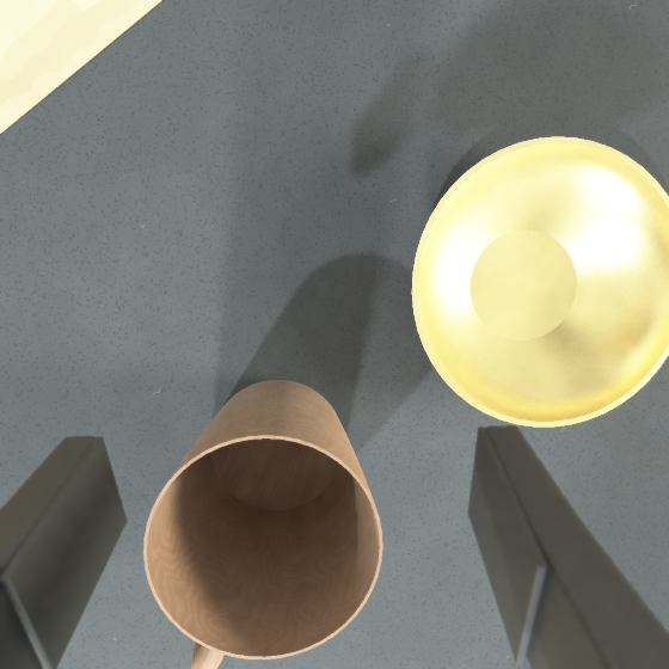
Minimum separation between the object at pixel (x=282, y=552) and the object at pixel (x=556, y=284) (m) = 0.05
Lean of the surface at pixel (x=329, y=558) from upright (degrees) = 2
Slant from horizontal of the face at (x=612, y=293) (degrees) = 31
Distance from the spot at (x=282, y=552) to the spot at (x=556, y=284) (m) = 0.21
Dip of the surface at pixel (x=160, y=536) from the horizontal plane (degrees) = 89
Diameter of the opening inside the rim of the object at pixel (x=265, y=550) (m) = 0.08
